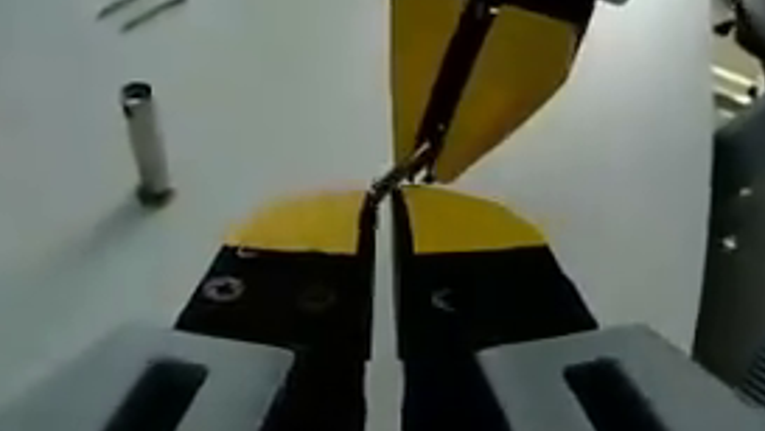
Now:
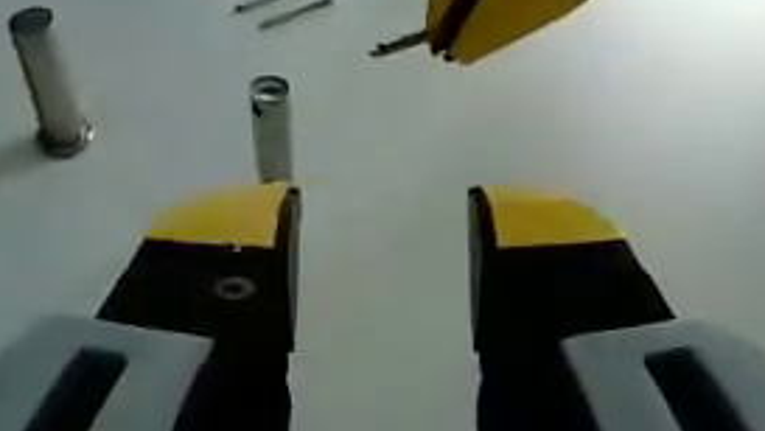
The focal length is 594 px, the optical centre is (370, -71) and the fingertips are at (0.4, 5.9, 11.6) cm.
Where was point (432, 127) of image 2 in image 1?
[298, 117]
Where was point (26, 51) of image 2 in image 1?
out of view
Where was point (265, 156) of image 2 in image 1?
[141, 156]
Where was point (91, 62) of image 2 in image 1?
out of view
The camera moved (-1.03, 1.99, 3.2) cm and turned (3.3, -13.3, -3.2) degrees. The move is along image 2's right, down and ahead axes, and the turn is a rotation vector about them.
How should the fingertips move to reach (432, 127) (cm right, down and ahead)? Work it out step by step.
Same point in image 1: (298, 117)
Lens distortion: too large to triangulate
Depth by eye ≈ 26.2 cm
Right of the camera ≈ 2.9 cm
Down from the camera ≈ 9.1 cm
From the fingertips = (right, down, depth) - fingertips = (2.9, 9.1, 26.2) - (0.4, 5.9, 11.6) = (2.5, 3.2, 14.6) cm
Between the fingers? no
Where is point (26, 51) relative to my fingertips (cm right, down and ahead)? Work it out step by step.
Same point in image 1: out of view, so can't triangulate
Depth by eye ≈ 19.6 cm
Right of the camera ≈ -13.1 cm
Down from the camera ≈ 4.7 cm
From the fingertips = (right, down, depth) - fingertips = (-13.1, 4.7, 19.6) - (0.4, 5.9, 11.6) = (-13.5, -1.2, 8.0) cm
Between the fingers? no
